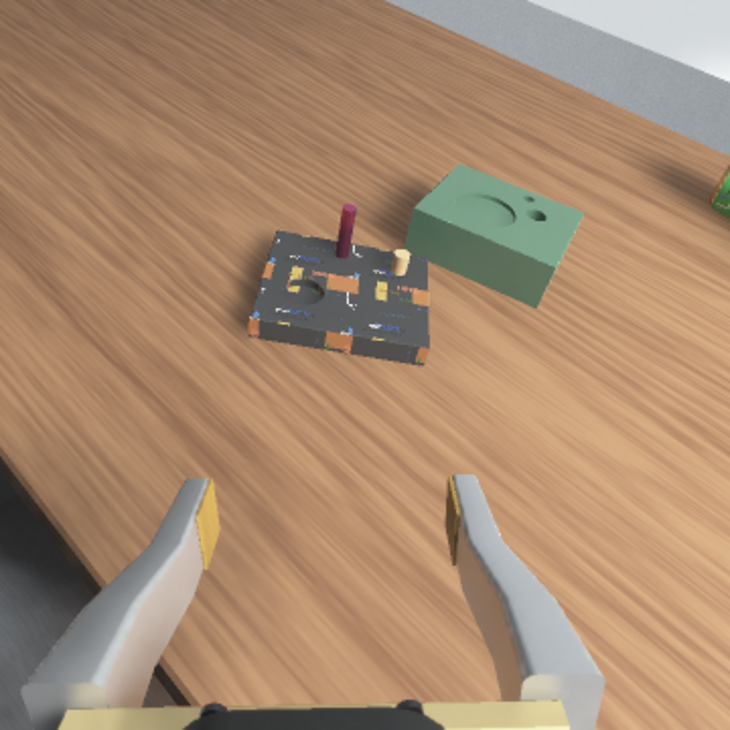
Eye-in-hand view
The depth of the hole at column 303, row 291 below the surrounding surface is 0.005 m.
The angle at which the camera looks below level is 44°.
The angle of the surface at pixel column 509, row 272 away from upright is 0°.
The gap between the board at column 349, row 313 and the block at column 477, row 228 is 0.017 m.
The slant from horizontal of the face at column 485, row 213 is 2°.
